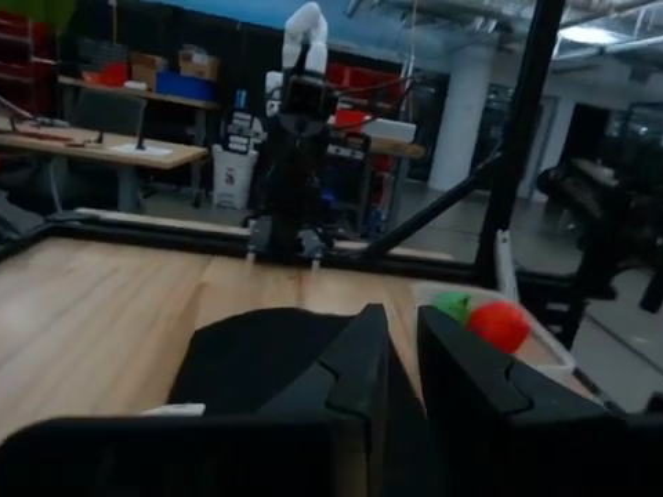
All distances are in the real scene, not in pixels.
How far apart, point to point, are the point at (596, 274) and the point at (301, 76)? About 0.681 meters.
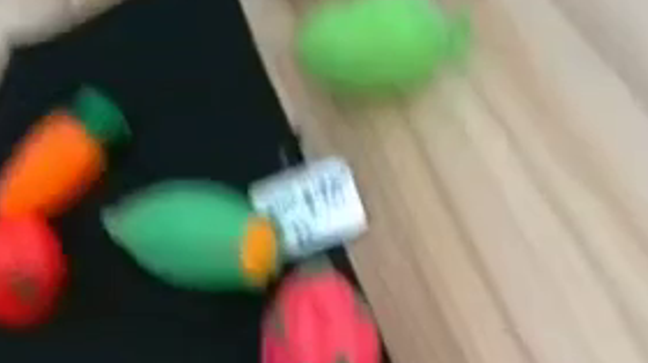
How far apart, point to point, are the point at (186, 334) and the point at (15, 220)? About 0.111 meters.
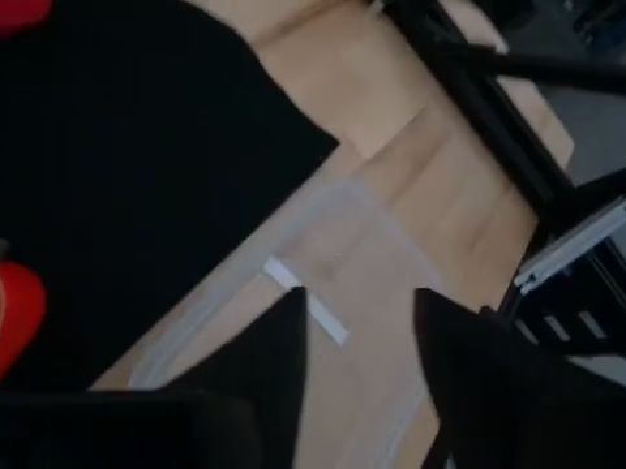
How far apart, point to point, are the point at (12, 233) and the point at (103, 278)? About 0.052 meters.
